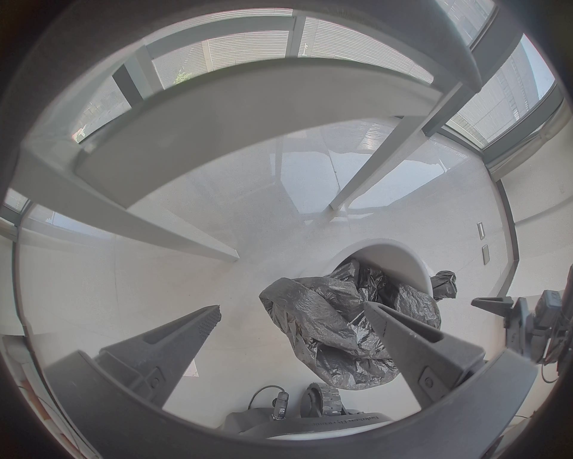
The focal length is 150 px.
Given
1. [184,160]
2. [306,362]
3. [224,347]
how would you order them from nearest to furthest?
[184,160]
[306,362]
[224,347]

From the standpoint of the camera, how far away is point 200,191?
428 mm

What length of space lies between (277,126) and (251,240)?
0.362m

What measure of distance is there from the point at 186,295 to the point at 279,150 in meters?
0.534

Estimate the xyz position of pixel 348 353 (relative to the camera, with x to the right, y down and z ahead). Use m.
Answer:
(0.092, 0.185, 0.184)

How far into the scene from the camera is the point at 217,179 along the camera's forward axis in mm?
442

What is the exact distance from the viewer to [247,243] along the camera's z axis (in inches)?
16.15

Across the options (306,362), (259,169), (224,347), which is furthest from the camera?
(259,169)

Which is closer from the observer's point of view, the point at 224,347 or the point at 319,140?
the point at 224,347

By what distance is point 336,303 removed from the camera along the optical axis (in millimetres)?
180

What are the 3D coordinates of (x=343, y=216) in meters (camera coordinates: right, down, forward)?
(0.178, -0.043, 0.463)

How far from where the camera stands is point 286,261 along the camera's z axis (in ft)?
1.347

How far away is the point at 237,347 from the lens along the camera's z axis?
34.1cm

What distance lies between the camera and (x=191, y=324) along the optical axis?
6.4 cm

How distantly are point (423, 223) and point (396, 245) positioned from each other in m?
0.503

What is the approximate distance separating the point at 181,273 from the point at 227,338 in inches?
8.59

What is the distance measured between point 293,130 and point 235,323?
1.421ft

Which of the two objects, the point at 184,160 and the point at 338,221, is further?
the point at 338,221

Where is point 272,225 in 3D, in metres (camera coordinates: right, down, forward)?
(-0.041, -0.013, 0.429)

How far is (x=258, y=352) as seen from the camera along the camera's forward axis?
1.130 feet

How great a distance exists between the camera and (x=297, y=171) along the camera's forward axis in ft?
1.571

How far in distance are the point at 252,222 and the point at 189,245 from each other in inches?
10.90

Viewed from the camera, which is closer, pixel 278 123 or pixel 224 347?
pixel 278 123
